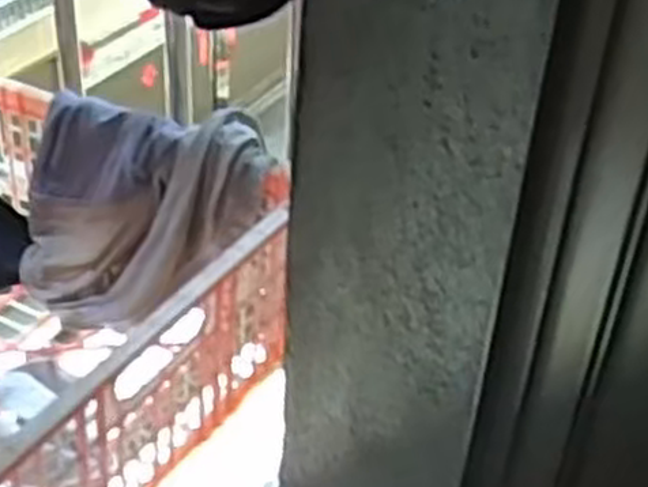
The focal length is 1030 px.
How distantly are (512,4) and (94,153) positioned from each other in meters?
0.47

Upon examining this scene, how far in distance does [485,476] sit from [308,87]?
0.20m

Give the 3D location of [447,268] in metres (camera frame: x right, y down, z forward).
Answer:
(0.054, 0.011, 0.462)

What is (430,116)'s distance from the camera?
0.43 meters

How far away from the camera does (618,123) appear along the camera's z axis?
1.243 feet

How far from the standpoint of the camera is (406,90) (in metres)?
0.43

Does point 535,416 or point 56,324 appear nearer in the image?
point 535,416

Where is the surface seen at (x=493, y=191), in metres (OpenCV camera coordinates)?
(0.068, -0.021, 0.430)

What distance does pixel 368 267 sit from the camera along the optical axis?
0.49 meters

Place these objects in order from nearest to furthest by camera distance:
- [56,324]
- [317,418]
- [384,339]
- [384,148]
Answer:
[384,148] < [384,339] < [317,418] < [56,324]

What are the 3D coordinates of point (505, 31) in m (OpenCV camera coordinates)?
(0.067, -0.078, 0.396)

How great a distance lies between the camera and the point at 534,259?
42.3 cm

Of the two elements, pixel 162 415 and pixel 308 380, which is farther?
pixel 162 415

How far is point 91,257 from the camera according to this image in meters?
0.78

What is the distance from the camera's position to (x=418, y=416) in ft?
1.69

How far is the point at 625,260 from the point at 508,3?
4.16 inches

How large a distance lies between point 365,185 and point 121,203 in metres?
0.35

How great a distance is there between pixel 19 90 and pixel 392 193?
0.46 metres

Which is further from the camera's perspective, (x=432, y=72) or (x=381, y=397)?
(x=381, y=397)

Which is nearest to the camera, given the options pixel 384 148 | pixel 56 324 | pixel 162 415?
pixel 384 148

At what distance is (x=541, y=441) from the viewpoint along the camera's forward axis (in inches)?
18.30

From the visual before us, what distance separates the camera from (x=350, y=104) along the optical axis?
45.0 centimetres

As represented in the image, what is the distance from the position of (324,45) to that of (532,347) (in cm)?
15.4
